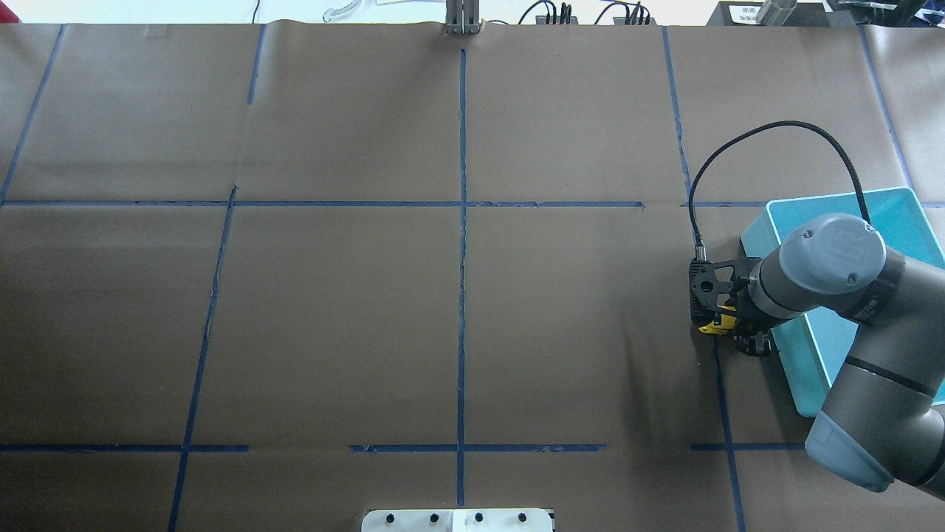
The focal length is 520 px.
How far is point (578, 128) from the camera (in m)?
0.95
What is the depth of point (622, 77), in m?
0.99
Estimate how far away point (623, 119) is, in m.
0.97
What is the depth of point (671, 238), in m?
0.88
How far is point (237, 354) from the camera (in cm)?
79.9
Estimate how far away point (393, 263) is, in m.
0.86
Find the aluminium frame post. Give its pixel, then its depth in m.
(462, 18), 0.992 m
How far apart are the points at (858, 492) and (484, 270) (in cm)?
63.1
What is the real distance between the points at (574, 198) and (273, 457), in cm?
63.0
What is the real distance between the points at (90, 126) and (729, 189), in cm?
115.8
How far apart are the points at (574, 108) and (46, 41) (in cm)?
104.7
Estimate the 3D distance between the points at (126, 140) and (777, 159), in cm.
118.0
